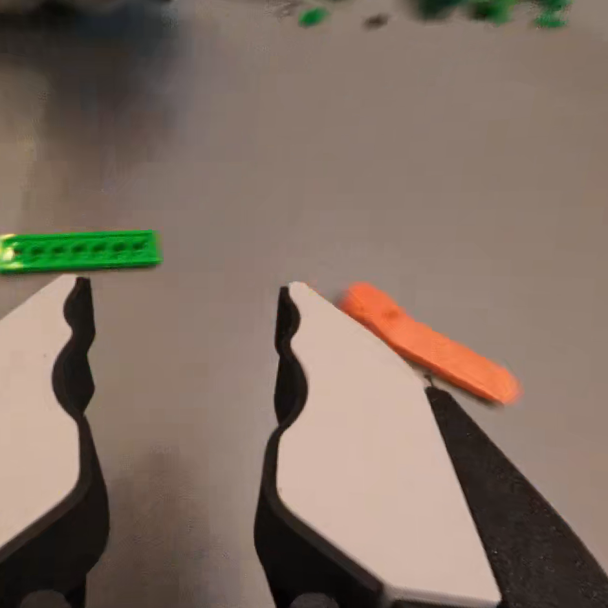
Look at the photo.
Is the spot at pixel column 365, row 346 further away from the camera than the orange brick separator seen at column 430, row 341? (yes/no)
no
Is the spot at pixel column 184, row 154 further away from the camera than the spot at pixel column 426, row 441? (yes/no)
yes
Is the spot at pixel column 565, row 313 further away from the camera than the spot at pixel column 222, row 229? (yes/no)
yes
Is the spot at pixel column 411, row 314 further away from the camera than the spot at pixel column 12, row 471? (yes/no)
yes
